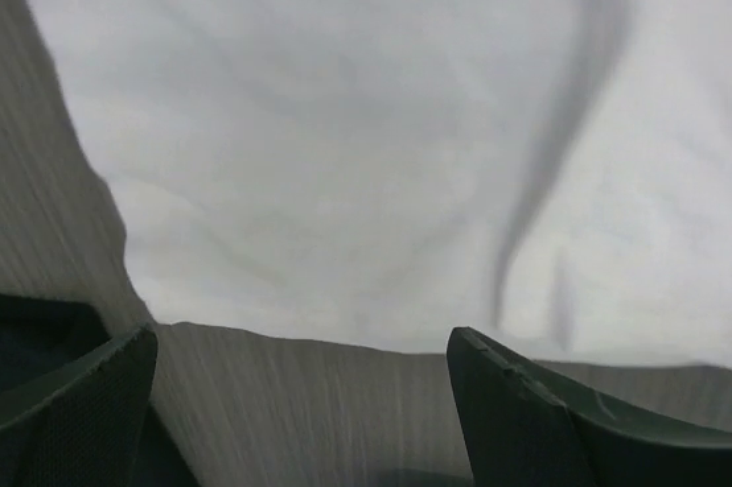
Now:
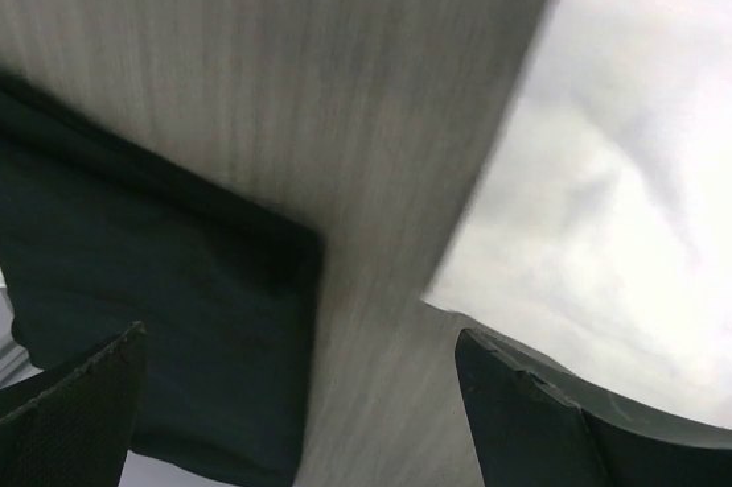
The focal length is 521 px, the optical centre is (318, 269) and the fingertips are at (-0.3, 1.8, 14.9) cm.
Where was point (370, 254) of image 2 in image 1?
[120, 304]
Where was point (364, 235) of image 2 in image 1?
[108, 294]
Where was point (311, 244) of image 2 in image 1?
[81, 312]
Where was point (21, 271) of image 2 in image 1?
out of view
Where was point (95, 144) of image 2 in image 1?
out of view
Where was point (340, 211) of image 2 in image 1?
[87, 285]
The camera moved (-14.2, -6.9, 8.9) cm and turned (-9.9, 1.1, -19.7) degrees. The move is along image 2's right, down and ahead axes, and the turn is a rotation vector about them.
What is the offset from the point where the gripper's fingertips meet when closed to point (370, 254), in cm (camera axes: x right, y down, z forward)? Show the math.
Same point in image 1: (120, 304)
Lens distortion: small
Without the rotation = (120, 304) rotated by (9.9, -1.1, 19.7) degrees = (121, 143)
Parallax in x = 121 - 370 = -249 px
Pixels from centre = 121 - 318 = -197 px
Depth = (focal length * move right - pixels from centre * move ahead) / parallax = (521 * (-14.2) - (-197) * 8.9) / (-249) = (-7398.2 - (-1753.3)) / (-249) = -5644.9 / (-249) = 22.7 cm
Right of the camera = (x - centre x) * depth / focal length = (370 - 318) * 22.7 / 521 = 2.3 cm
Down from the camera = (y - centre y) * depth / focal length = (254 - 269) * 22.7 / 521 = -0.7 cm
Offset = (right, down, depth) - fingertips = (2.3, -0.7, 22.7) - (-0.3, 1.8, 14.9) = (2.6, -2.5, 7.8) cm
Between the fingers? no
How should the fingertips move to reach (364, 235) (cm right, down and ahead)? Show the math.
Same point in image 1: (108, 294)
Lens distortion: small
Without the rotation = (108, 294) rotated by (9.9, -1.1, 19.7) degrees = (112, 129)
Parallax in x = 112 - 364 = -252 px
Pixels from centre = 112 - 318 = -206 px
Depth = (focal length * move right - pixels from centre * move ahead) / parallax = (521 * (-14.2) - (-206) * 8.9) / (-252) = (-7398.2 - (-1833.4)) / (-252) = -5564.8 / (-252) = 22.1 cm
Right of the camera = (x - centre x) * depth / focal length = (364 - 318) * 22.1 / 521 = 2.0 cm
Down from the camera = (y - centre y) * depth / focal length = (235 - 269) * 22.1 / 521 = -1.4 cm
Offset = (right, down, depth) - fingertips = (2.0, -1.4, 22.1) - (-0.3, 1.8, 14.9) = (2.3, -3.2, 7.2) cm
Between the fingers? no
